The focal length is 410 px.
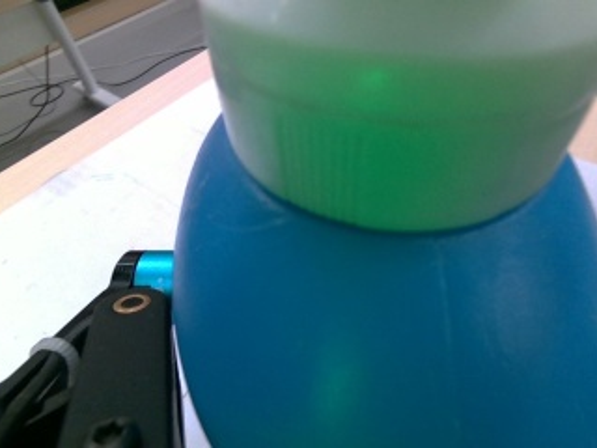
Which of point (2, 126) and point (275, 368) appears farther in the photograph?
point (2, 126)

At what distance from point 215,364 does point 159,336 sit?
0.049 ft

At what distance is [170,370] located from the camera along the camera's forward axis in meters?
0.067

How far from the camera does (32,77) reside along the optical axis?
1853mm

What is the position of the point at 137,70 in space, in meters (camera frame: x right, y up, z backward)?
(-0.718, 0.686, -1.814)

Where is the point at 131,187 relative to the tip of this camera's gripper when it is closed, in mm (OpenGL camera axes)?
(-144, 36, -210)

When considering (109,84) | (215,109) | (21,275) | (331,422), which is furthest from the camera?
(109,84)

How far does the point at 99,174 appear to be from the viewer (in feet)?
1.119

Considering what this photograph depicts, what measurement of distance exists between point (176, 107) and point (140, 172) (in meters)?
0.096

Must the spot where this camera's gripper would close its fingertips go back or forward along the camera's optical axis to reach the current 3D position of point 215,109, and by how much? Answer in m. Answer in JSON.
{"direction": "forward", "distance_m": 0.274}

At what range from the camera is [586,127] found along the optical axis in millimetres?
314

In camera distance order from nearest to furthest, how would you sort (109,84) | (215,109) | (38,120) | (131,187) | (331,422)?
1. (331,422)
2. (131,187)
3. (215,109)
4. (38,120)
5. (109,84)

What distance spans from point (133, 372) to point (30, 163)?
1.297 feet

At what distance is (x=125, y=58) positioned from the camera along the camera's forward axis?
1.902 meters

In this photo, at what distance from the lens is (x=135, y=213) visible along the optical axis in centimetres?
30.3

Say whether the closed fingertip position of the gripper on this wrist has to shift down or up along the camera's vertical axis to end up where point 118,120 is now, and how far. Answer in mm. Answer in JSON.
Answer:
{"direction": "up", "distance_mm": 112}

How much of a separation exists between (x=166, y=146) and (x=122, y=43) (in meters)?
2.000

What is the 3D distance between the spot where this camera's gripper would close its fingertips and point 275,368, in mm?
56

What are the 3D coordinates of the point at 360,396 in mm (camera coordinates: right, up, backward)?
(9, -24, -57)

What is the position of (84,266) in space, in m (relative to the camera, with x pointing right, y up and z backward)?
(-0.144, -0.028, -0.275)

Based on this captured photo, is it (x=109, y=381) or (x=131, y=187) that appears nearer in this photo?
(x=109, y=381)

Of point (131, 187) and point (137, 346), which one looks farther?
point (131, 187)

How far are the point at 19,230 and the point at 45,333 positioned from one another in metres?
0.105

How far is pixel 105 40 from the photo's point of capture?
6.752ft

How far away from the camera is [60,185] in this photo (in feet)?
1.107

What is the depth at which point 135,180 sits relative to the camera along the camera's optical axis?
1.083 feet

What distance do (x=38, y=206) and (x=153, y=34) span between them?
2048 millimetres
